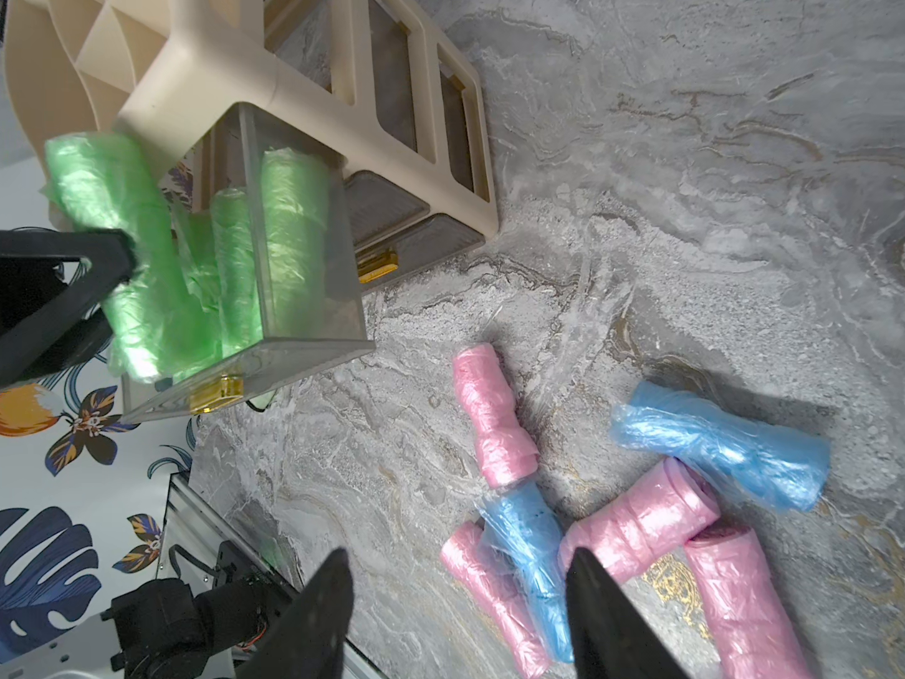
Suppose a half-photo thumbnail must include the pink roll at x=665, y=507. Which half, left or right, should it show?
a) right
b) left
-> a
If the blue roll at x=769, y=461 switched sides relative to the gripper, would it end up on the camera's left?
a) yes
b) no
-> a
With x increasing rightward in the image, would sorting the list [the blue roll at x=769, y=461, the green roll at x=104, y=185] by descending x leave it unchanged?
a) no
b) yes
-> b
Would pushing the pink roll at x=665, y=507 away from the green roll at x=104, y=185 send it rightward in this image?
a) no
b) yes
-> b
